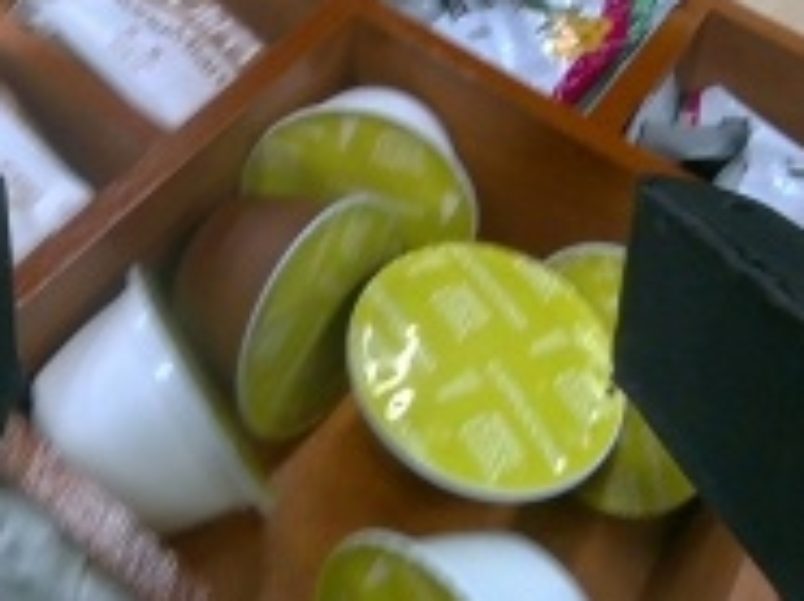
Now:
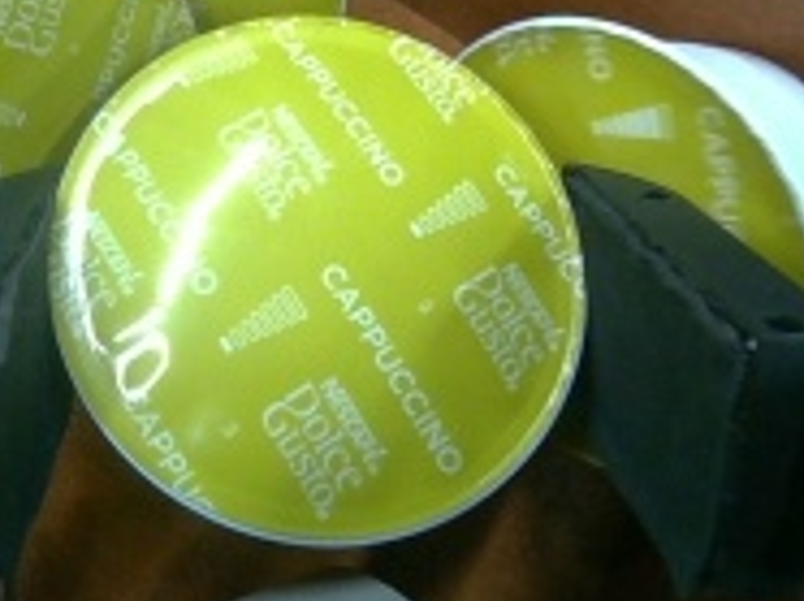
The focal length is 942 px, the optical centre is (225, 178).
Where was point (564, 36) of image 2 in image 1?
[592, 257]
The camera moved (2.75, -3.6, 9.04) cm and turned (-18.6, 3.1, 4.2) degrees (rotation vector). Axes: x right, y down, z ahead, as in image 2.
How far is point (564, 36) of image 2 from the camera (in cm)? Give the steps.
In image 1: (592, 257)
Lens distortion: small
With the camera's turn undone = (592, 257) rotated by (18.6, -3.1, -4.2) degrees = (538, -78)
Shift in y = -78 - 36 = -114 px
Pixels from centre = -78 - 178 = -256 px
Depth = (focal length × move down - pixels from centre × move ahead) / shift = (942 × (-3.6) - (-256) × 9.04) / (-114) = (-3391.2 - (-2314.24)) / (-114) = -1076.96 / (-114) = 9.4 cm
